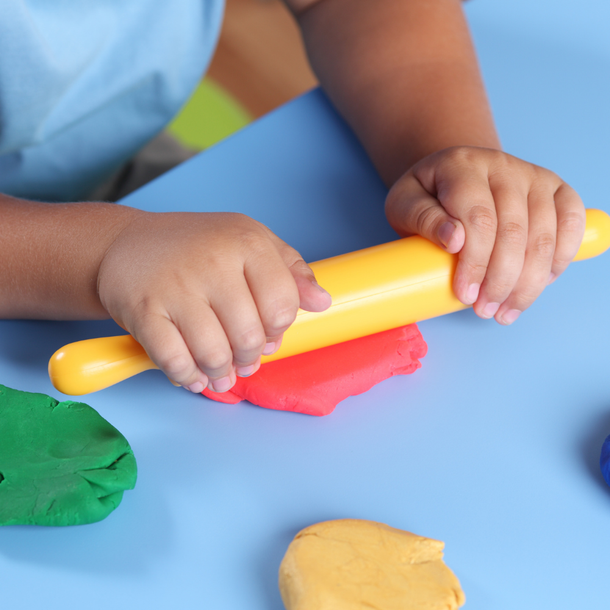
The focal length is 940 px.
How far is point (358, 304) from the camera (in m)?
0.32
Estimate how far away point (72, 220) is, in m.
0.35
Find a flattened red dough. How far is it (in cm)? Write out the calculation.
Position in the image: (330, 373)
Edge pixels: (205, 395), (427, 346)
Size in the image = √((427 - 205)² + (395 - 346)²) = 227 px
Real size ≈ 8.0 cm
Depth = focal length · real size / size in the image = 940 · 8.0 / 227 = 33.1 cm
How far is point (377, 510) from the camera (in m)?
0.30
